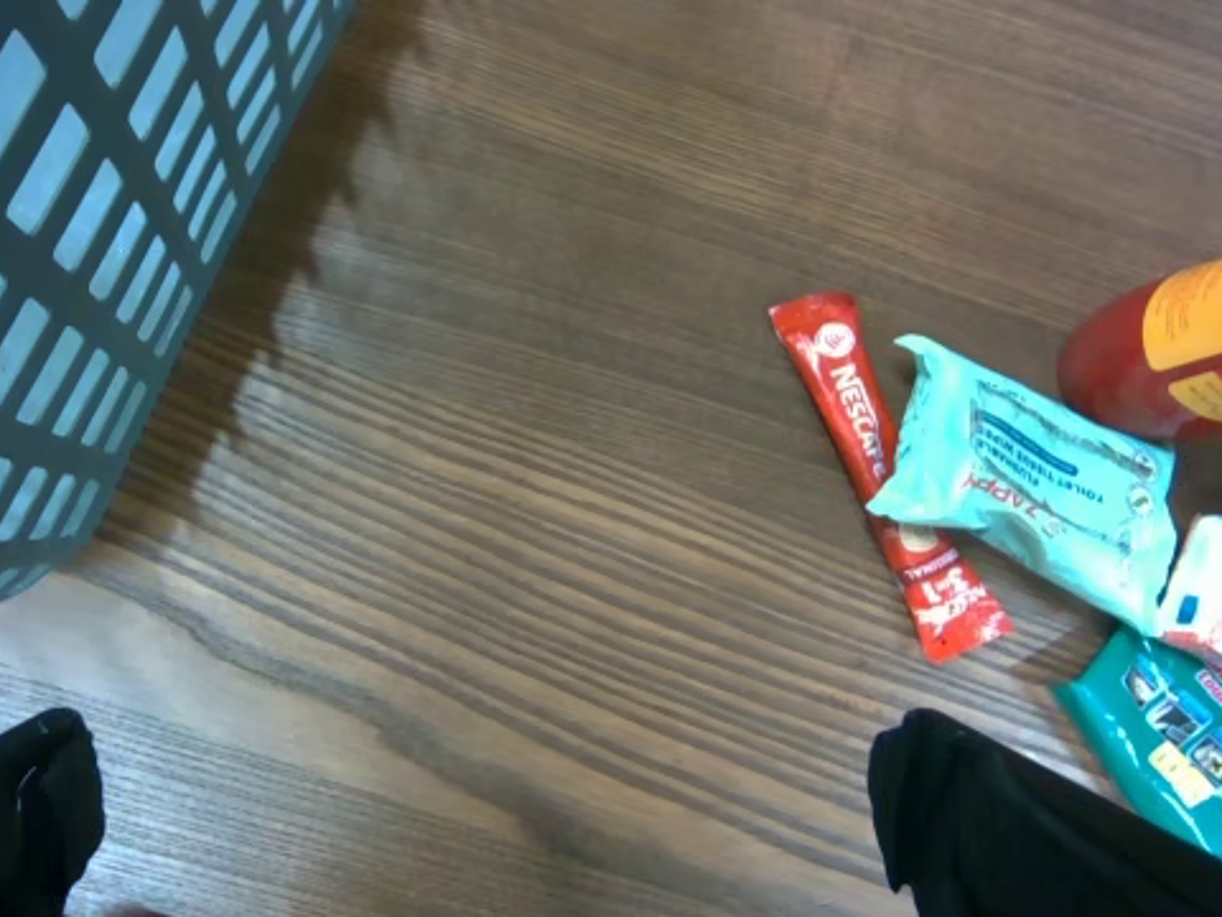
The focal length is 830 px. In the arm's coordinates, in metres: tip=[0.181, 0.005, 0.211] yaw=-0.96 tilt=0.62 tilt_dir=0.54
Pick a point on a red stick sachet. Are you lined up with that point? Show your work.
Red stick sachet: at (958, 612)
Where the gripper would land, going straight down: (466, 642)
Offset right in the picture ~ 0.189 m
Offset up in the picture ~ 0.013 m
Picture right, in the arm's axes = (cos(yaw), sin(yaw)) = (cos(-0.96), sin(-0.96)) = (0.574, -0.819)
Picture up, in the arm's axes = (-sin(yaw), cos(yaw)) = (0.819, 0.574)
Move = offset right * picture right + offset up * picture up = 0.189 * (0.574, -0.819) + 0.013 * (0.819, 0.574) = (0.119, -0.147) m
Target = tip + move = (0.181, 0.005) + (0.119, -0.147) = (0.300, -0.142) m
Length of the move = sqrt(0.119**2 + (-0.147)**2) = 0.189 m
Lined up (within 0.02 m)? 0.189 >= 0.02, so no
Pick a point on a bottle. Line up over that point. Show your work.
Bottle: at (1185, 365)
Where the gripper would land, going straight down: (466, 642)
Offset right in the picture ~ 0.249 m
Offset up in the picture ~ 0.100 m
Picture right, in the arm's axes = (cos(yaw), sin(yaw)) = (cos(-0.96), sin(-0.96)) = (0.574, -0.819)
Picture up, in the arm's axes = (-sin(yaw), cos(yaw)) = (0.819, 0.574)
Move = offset right * picture right + offset up * picture up = 0.249 * (0.574, -0.819) + 0.100 * (0.819, 0.574) = (0.225, -0.147) m
Target = tip + move = (0.181, 0.005) + (0.225, -0.147) = (0.406, -0.142) m
Length of the move = sqrt(0.225**2 + (-0.147)**2) = 0.269 m
Lined up to begin with (within 0.02 m)? 0.269 >= 0.02, so no
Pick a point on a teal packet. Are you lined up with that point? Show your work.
Teal packet: at (1014, 472)
Where the gripper would land, going straight down: (466, 642)
Offset right in the picture ~ 0.200 m
Offset up in the picture ~ 0.065 m
Picture right, in the arm's axes = (cos(yaw), sin(yaw)) = (cos(-0.96), sin(-0.96)) = (0.574, -0.819)
Picture up, in the arm's axes = (-sin(yaw), cos(yaw)) = (0.819, 0.574)
Move = offset right * picture right + offset up * picture up = 0.200 * (0.574, -0.819) + 0.065 * (0.819, 0.574) = (0.168, -0.126) m
Target = tip + move = (0.181, 0.005) + (0.168, -0.126) = (0.349, -0.121) m
Length of the move = sqrt(0.168**2 + (-0.126)**2) = 0.210 m
Lined up (within 0.02 m)? 0.210 >= 0.02, so no
